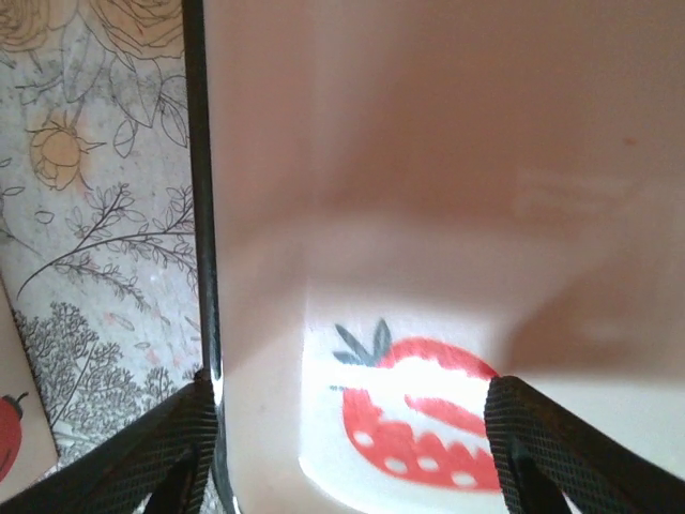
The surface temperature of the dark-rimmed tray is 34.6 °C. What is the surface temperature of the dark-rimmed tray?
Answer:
The tray's surface temperature is 34.6 °C.
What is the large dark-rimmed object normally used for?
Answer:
It looks like a tray, which is normally used for carrying or serving food and drinks.
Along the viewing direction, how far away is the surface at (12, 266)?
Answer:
5.3 inches
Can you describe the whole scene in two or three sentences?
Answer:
A pale tray with a dark rim fills most of the view, and a red fruit with dark green leaves is pictured on it among soft shadows and a bright patch of light. To its left is a light surface patterned with line-drawn flowers and leafy sprigs, where the edge of a cream item with a red design is also visible. Two black, textured gripper fingers reach in from the bottom.
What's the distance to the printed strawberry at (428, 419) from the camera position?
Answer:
4.4 inches
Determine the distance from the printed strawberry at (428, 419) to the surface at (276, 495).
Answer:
2.2 inches
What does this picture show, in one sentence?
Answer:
It shows a close view of a pale, dark-rimmed tray with a red fruit design, lying on a surface covered in botanical drawings, with two black gripper fingers at the bottom.
